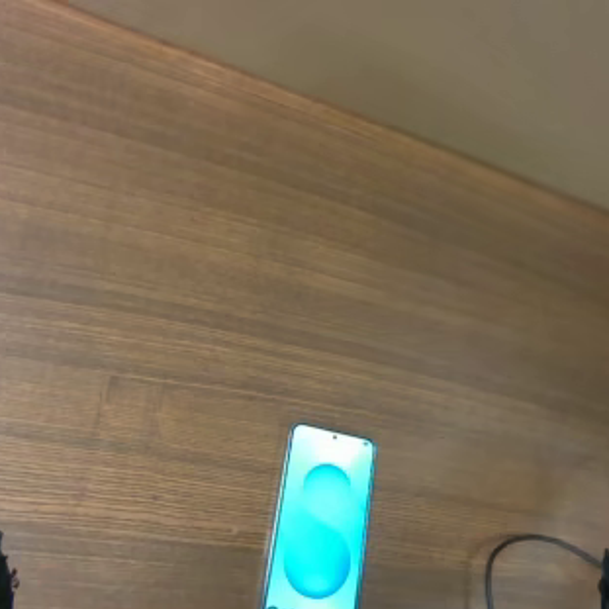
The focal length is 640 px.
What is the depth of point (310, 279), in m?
0.520
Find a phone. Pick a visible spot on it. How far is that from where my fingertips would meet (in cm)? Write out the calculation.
Where the fingertips would meet: at (314, 578), depth ≈ 9.5 cm
Phone: at (312, 584), depth ≈ 44.9 cm
Forward = object depth - fingertip depth = 44.9 - 9.5 = 35.4 cm
Right of the fingertips ≈ -0.5 cm
Down from the fingertips ≈ 13.0 cm
Total distance = sqrt(forward^2 + right^2 + down^2) = sqrt(35.4^2 + (-0.5)^2 + 13.0^2) = 37.7 cm
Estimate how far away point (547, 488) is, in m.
0.562
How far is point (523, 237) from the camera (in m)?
0.632
